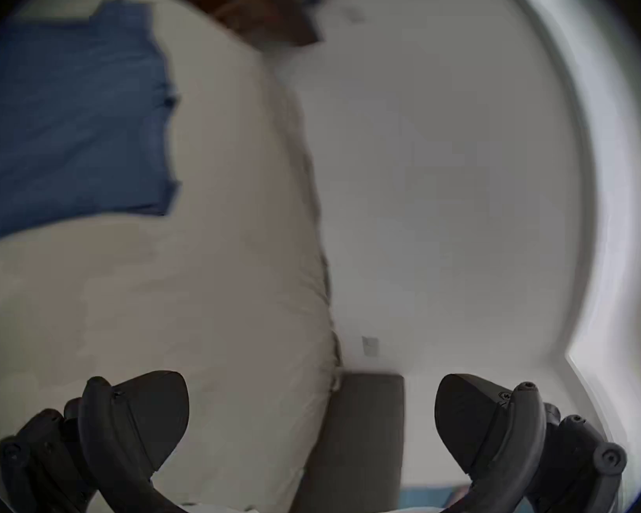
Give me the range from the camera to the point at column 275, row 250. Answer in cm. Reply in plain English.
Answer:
Looking through the camera, the point at column 275, row 250 is about 67.5 cm away.
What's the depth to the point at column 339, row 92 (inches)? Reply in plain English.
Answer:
The camera is separated from the point at column 339, row 92 by 41.2 in.
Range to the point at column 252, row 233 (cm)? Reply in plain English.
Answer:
The point at column 252, row 233 is at a depth of 56.1 cm.
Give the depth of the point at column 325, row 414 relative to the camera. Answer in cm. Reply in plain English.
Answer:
Looking through the camera, the point at column 325, row 414 is about 116.3 cm away.
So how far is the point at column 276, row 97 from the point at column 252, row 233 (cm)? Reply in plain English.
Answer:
The point at column 276, row 97 and the point at column 252, row 233 sit about 44.1 cm from each other.
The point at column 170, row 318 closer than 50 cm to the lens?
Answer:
yes
